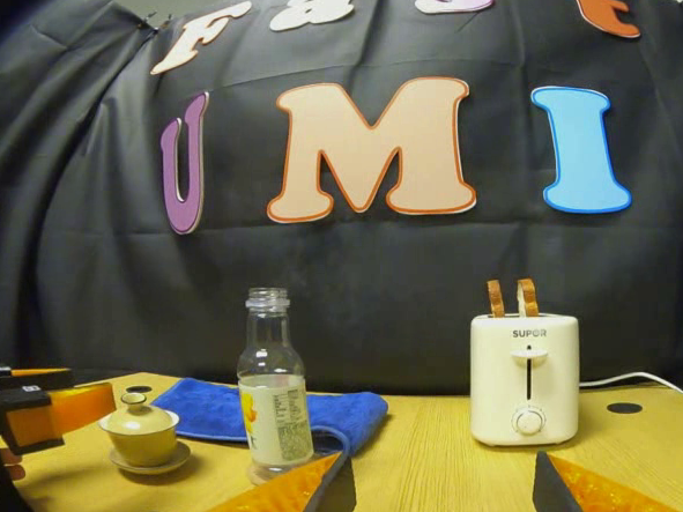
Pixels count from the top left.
1. Any idea how far the white toaster at (525, 377) is from the spot at (182, 171)? Round it.
84 centimeters
2. The spot at (668, 106) and the spot at (340, 440): distance? Round it.
96 centimeters
3. How far off is the white toaster at (525, 377) from whoever took this picture? Round it.
35 centimeters
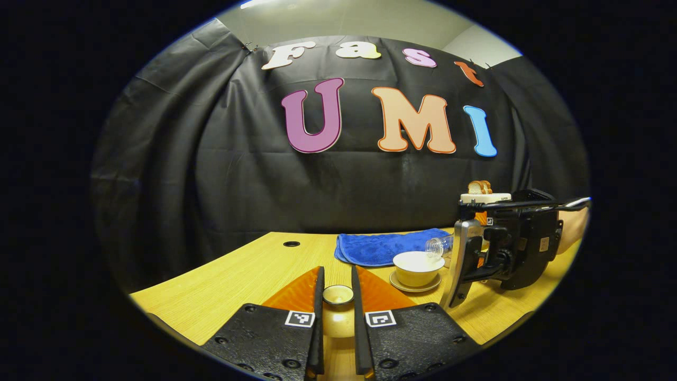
4. Any idea how far the teacup at (418, 267) is from the table at (248, 275)? Round it.
31 centimeters
5. The spot at (215, 227) and the spot at (206, 259): distance? Round it.
18 centimeters
6. How far off is the teacup at (418, 267) from whoever took this picture? Round it.
22 centimeters
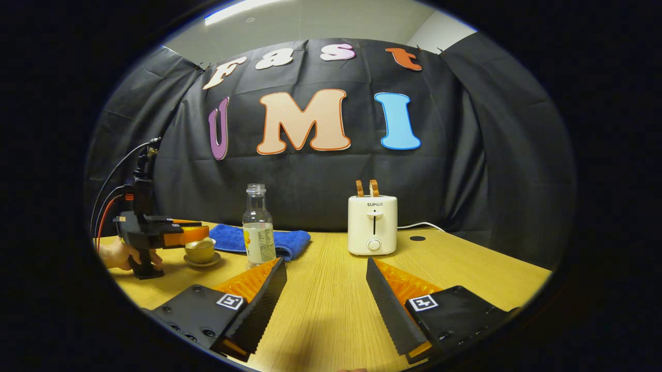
7. Any idea how far the toaster at (373, 225) is from the teacup at (200, 251)? Round it.
43 centimeters
8. The spot at (386, 146) and the spot at (357, 125): distance? Round it.
16 centimeters
9. How far off is the spot at (357, 125) from whoever took this picture? Round it.
63 centimeters
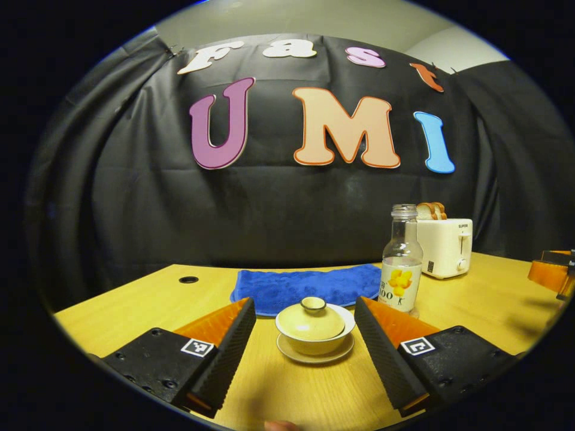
10. Any idea how far the teacup at (314, 338) is from the blue cloth at (308, 287)? Round it.
20 centimeters
11. The spot at (405, 134) and the spot at (439, 258): distance? Round it.
48 centimeters
12. How far off is the blue cloth at (308, 287) from whoever took this picture? Round it.
34 centimeters
